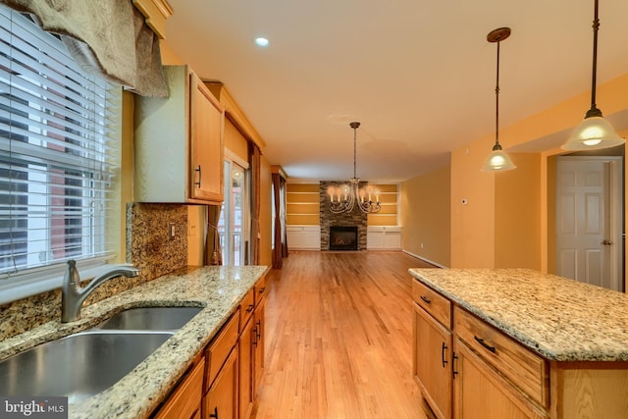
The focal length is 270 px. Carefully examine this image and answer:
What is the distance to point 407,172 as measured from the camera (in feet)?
24.7

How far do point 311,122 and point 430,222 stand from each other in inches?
205

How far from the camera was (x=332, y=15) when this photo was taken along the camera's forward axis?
1620mm

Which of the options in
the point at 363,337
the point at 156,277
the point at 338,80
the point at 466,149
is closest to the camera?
the point at 156,277

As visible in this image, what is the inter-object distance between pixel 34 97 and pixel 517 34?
2.67 m

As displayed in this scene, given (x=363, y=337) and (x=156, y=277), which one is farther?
(x=363, y=337)

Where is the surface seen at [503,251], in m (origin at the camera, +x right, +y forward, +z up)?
(2.71, 3.81, -0.60)

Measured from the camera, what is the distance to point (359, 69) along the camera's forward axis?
2211mm

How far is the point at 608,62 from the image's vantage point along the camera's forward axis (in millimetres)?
2125

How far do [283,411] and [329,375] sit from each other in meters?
0.52

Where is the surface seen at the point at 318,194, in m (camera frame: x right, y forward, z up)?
(0.16, 9.70, 0.53)

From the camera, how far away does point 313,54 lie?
2.01 m

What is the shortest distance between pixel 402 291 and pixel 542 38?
12.1 feet

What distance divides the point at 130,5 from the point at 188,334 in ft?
5.01

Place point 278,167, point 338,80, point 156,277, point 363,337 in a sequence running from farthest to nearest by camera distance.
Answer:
point 278,167 > point 363,337 > point 338,80 > point 156,277

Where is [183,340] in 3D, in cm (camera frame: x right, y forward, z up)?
(-43, 88, -44)

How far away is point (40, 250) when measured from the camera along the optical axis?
107 cm

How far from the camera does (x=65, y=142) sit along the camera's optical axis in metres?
1.17

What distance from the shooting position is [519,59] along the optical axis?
208 centimetres

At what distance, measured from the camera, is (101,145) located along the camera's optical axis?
4.53ft

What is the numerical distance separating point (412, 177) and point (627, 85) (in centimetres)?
623

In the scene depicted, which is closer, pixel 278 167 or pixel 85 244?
pixel 85 244

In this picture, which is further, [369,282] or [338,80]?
[369,282]
